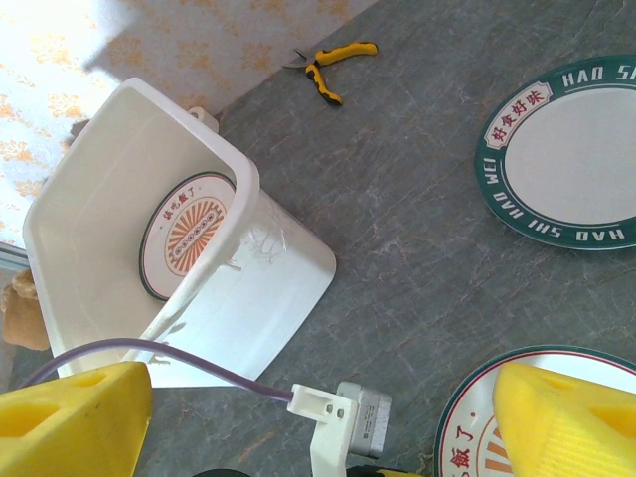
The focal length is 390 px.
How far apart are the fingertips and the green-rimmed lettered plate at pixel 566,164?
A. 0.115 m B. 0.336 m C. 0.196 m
B
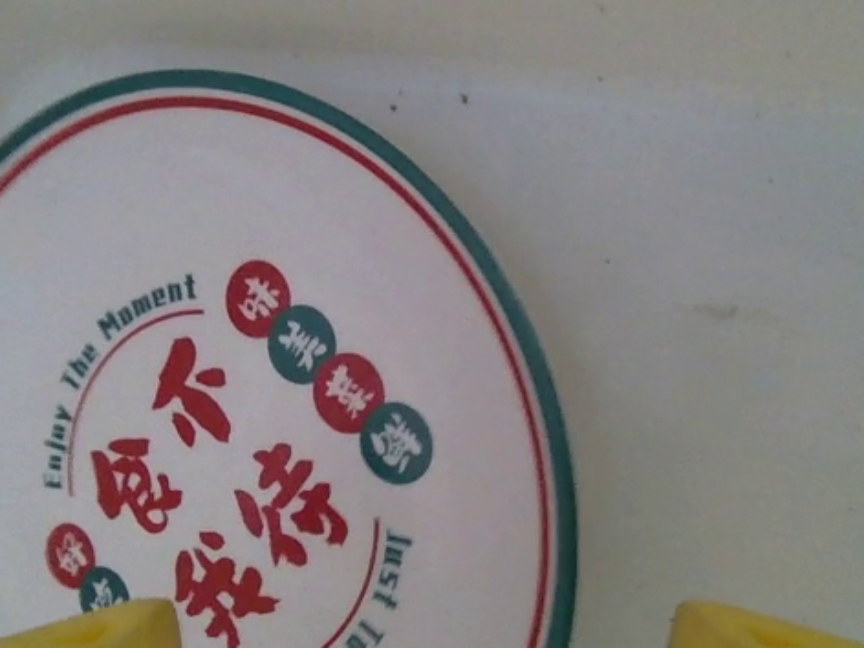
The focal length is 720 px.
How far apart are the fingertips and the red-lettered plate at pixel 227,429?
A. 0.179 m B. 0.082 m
B
